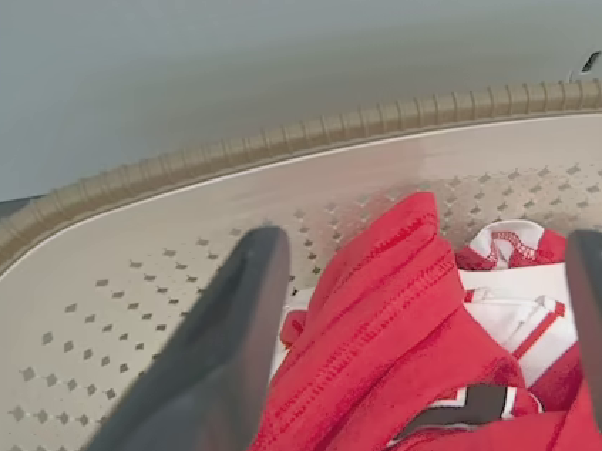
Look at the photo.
### If I'm looking through this camera, how far away is the point at column 416, row 165? (Unit: cm)
22.0 cm.

### What distance is the point at column 517, row 22 from the camera at? (Unit: cm)
22.7 cm.

### Depth reading at the point at column 532, row 57? (Unit: cm)
25.4 cm.

### Has the point at column 73, row 37 got more than 15 cm of space between it and the camera?
Yes.

### If I'm looking through this camera, how far away is the point at column 426, row 46? (Unit: cm)
23.8 cm.

### Distance of the point at column 228, row 71 from the lens? (Unit: cm)
24.6 cm.

